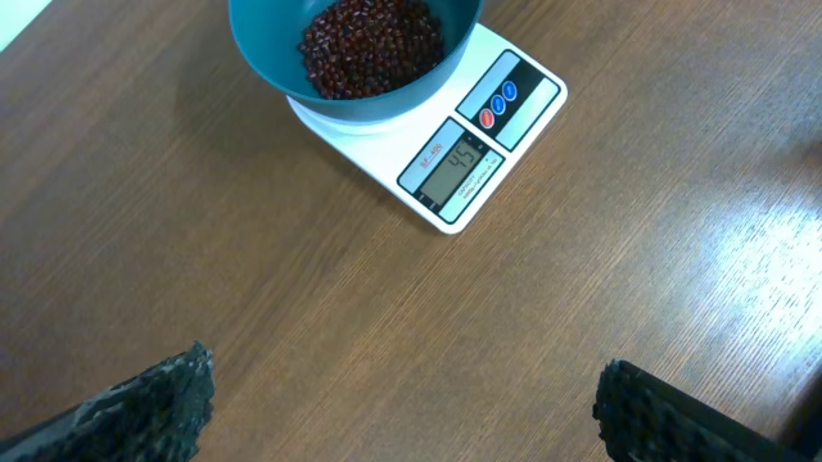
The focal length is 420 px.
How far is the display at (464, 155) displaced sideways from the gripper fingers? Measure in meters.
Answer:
Right 0.040 meters
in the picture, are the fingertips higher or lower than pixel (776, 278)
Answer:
Lower
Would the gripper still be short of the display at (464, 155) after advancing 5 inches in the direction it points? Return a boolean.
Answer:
True
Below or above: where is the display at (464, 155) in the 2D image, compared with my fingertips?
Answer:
Above
